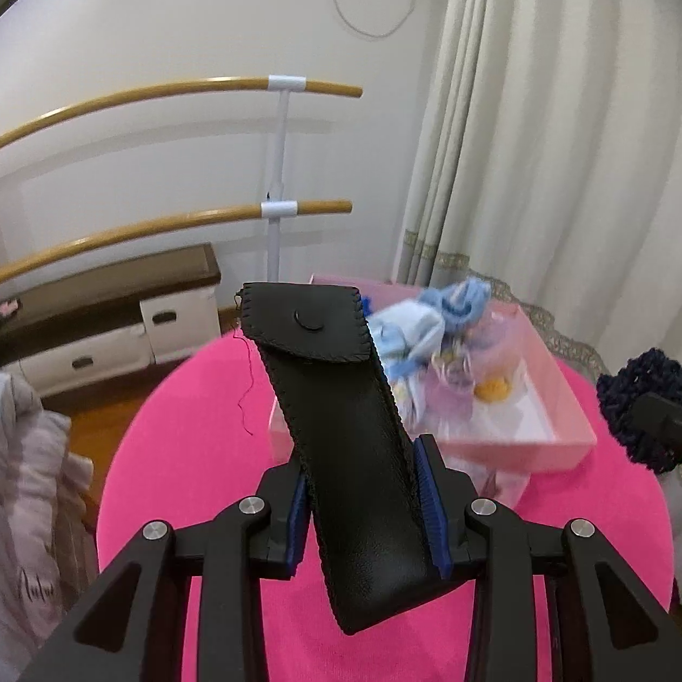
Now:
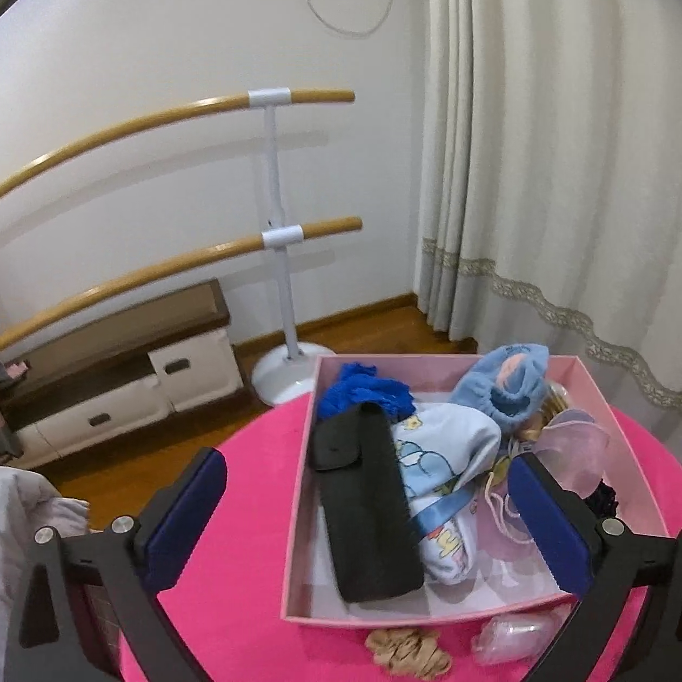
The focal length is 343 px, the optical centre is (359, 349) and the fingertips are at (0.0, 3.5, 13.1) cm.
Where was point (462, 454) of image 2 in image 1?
[414, 330]
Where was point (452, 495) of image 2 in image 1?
[405, 362]
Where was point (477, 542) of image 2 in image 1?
[424, 405]
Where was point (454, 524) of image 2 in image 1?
[406, 383]
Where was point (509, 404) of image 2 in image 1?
[455, 313]
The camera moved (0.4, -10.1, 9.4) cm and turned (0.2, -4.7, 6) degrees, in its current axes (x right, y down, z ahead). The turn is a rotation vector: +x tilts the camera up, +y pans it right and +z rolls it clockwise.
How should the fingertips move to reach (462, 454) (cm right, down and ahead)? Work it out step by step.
In image 1: (414, 330)
Lens distortion: small
With the camera's turn undone = (414, 330) rotated by (-0.2, 4.7, -6) degrees = (441, 324)
Disparity in y = 324 - 454 = -130 px
Pixels from centre = 324 - 349 = -25 px
Depth = (focal length * move down - pixels from centre * move ahead) / disparity = (343 * (-10.1) - (-25) * 9.4) / (-130) = (-3464.3 - (-235)) / (-130) = -3229.3 / (-130) = 24.8 cm
Right of the camera: about 8.0 cm
Down from the camera: about 8.2 cm
Offset = (right, down, depth) - fingertips = (8.0, 8.2, 24.8) - (0.0, 3.5, 13.1) = (8.0, 4.7, 11.7) cm
Would the fingertips close on that exact spot? no
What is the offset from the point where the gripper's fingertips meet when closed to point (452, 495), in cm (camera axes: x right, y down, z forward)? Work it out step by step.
In image 1: (405, 362)
Lens distortion: too large to triangulate
Estimated depth: about 24.7 cm
Right of the camera: about 7.4 cm
Down from the camera: about 11.6 cm
Offset = (right, down, depth) - fingertips = (7.4, 11.6, 24.7) - (0.0, 3.5, 13.1) = (7.4, 8.1, 11.6) cm
Would the fingertips close on that exact spot? no
